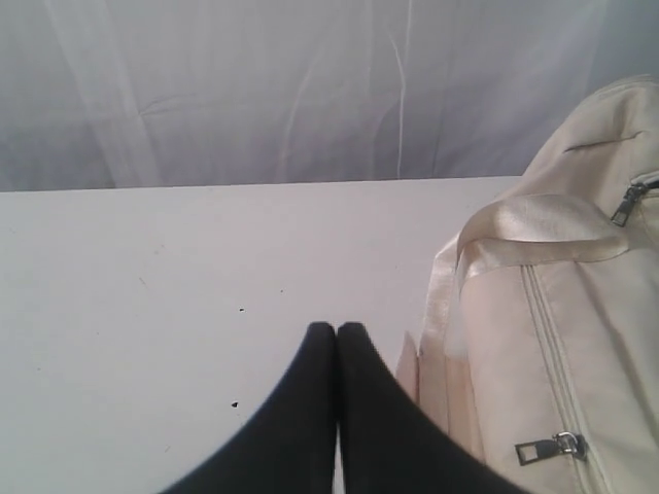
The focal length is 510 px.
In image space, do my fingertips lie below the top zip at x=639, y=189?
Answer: Yes.
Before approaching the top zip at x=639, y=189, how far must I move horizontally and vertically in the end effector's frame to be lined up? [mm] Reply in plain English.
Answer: You'd move 235 mm to the right and 40 mm down.
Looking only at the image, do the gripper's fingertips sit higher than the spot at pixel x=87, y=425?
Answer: Yes.
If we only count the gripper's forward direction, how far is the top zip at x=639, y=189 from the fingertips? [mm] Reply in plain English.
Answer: 271 mm along the approach axis.
